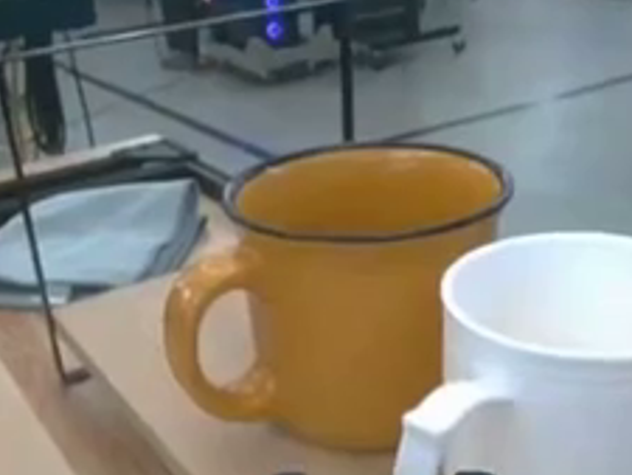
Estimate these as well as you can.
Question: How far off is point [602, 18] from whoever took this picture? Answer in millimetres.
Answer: Approx. 5534 mm.

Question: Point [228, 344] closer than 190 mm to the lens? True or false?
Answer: False.

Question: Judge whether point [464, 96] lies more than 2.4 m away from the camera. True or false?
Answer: True.

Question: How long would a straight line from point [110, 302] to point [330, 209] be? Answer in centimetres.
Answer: Approx. 16.4 cm.

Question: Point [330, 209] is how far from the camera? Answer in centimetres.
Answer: Approx. 40.9 cm.

